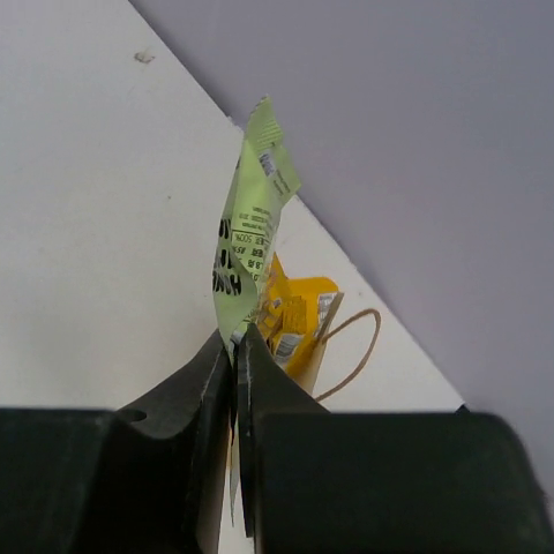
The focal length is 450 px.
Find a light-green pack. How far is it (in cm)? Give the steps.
Location: (252, 221)
Edges: (221, 221), (274, 236)
Apparent span = √((274 - 221)² + (236 - 221)²) = 55 px
Physical span ≈ 1.5 cm
Distance from the camera = focal length × physical span / apparent span = 450 × 1.5 / 55 = 12.3 cm
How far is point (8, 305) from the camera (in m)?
0.519
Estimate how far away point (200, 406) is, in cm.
8.1
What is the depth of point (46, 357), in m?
0.508
